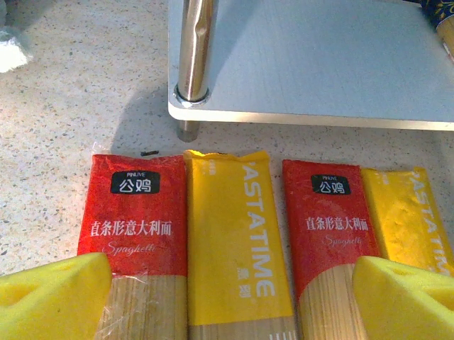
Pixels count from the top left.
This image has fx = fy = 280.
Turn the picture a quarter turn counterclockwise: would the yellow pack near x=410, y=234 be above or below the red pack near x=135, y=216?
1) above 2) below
1
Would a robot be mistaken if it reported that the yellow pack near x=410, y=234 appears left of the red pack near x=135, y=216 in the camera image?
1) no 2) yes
2
